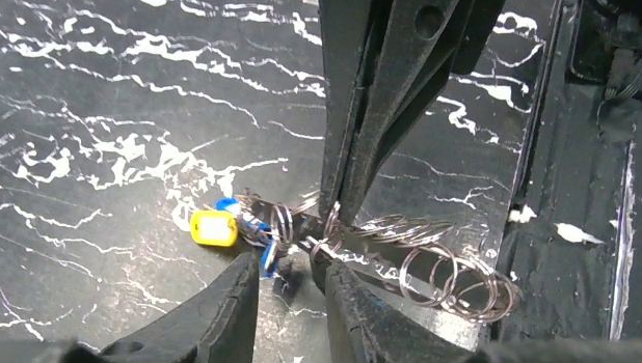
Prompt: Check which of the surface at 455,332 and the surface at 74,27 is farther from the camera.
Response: The surface at 74,27 is deeper.

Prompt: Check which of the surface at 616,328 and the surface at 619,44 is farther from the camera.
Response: The surface at 619,44 is deeper.

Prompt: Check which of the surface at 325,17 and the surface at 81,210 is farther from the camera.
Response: The surface at 81,210 is deeper.

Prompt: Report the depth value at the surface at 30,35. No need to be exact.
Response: The camera is 16 inches from the surface at 30,35.

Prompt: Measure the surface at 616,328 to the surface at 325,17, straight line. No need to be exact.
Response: It's about 10 inches.

